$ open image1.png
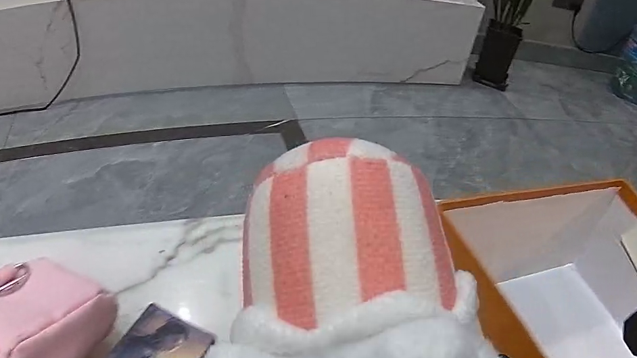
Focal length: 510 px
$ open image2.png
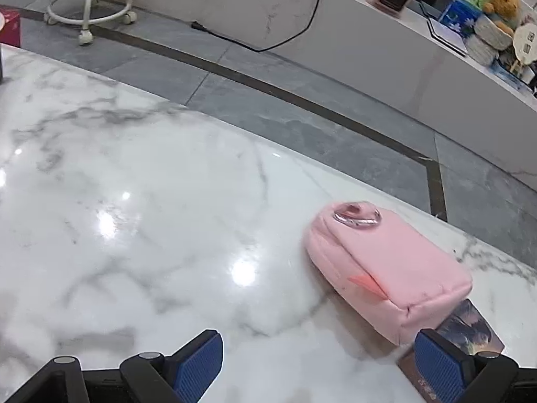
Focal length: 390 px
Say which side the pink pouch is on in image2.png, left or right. Right
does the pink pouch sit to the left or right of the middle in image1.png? Left
